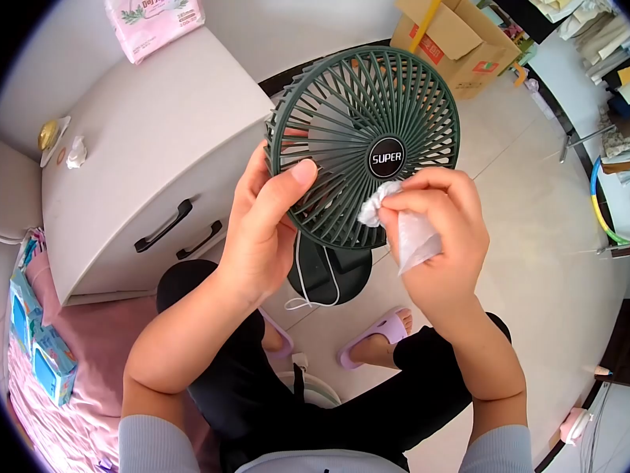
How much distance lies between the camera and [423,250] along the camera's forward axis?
0.521 feet

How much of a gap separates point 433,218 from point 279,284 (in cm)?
13.2

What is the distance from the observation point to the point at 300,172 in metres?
0.140

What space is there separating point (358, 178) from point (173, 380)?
0.275 metres

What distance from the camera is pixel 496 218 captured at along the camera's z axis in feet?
5.819

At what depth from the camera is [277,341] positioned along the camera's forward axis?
0.616 m

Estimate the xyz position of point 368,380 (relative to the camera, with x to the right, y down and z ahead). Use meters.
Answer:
(0.153, 0.430, 0.619)

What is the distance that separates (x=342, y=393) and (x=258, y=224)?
678mm

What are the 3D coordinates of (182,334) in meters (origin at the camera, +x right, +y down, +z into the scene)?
(-0.124, 0.088, 0.185)

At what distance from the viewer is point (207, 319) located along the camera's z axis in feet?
0.599

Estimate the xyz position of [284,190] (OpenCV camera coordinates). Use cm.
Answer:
(-1.8, -2.6, 13.9)

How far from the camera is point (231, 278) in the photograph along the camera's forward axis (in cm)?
17.1

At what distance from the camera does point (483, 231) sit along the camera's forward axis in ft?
0.463

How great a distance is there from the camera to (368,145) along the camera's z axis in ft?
0.510

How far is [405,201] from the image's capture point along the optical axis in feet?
0.519
